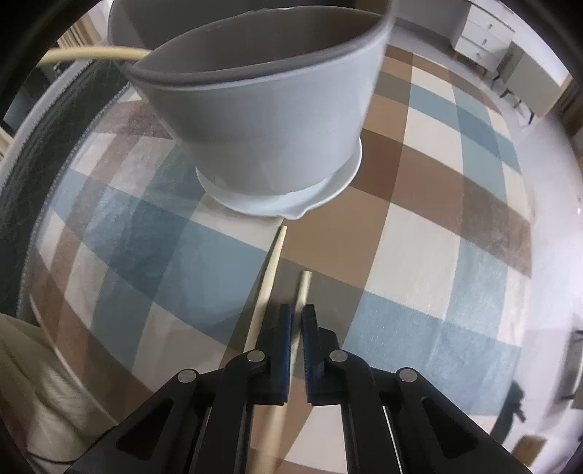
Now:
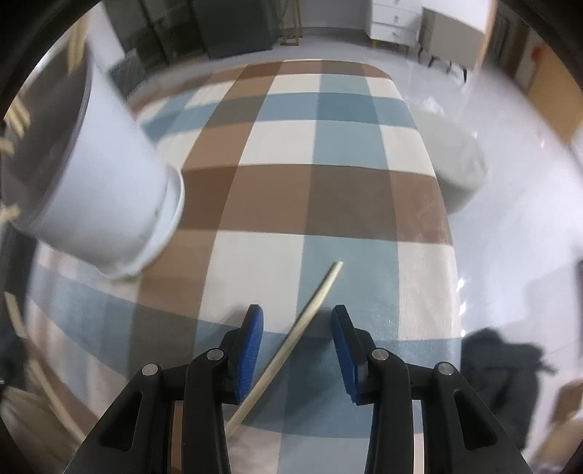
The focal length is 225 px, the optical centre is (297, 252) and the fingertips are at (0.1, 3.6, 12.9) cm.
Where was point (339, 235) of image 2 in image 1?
[479, 246]
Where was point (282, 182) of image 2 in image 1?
[444, 182]
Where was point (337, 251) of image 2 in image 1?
[477, 259]
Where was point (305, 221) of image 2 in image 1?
[461, 225]
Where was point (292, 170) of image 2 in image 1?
[449, 174]
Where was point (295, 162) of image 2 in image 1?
[450, 166]
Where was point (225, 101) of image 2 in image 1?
[383, 73]
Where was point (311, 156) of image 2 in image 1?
[462, 167]
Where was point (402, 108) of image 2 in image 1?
[513, 151]
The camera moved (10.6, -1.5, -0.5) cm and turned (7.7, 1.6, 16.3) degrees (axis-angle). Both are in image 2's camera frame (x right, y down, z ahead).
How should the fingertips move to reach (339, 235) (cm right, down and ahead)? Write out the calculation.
Same point in image 1: (479, 246)
Lens distortion: too large to triangulate
Depth ≈ 14.1 cm
Right of the camera = (x - centre x) * depth / focal length = (339 - 297) * 14.1 / 225 = 2.6 cm
Down from the camera = (y - centre y) * depth / focal length = (235 - 252) * 14.1 / 225 = -1.1 cm
Offset = (right, down, depth) - fingertips = (2.6, -1.1, 14.1) - (0.1, 3.6, 12.9) = (2.5, -4.7, 1.2) cm
Would closing now pinch that exact spot? no
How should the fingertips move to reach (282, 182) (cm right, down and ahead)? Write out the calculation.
Same point in image 1: (444, 182)
Lens distortion: too large to triangulate
Depth ≈ 16.0 cm
Right of the camera ≈ -1.1 cm
Down from the camera ≈ -5.2 cm
Offset = (right, down, depth) - fingertips = (-1.1, -5.2, 16.0) - (0.1, 3.6, 12.9) = (-1.2, -8.8, 3.1) cm
Would closing now pinch that exact spot? no
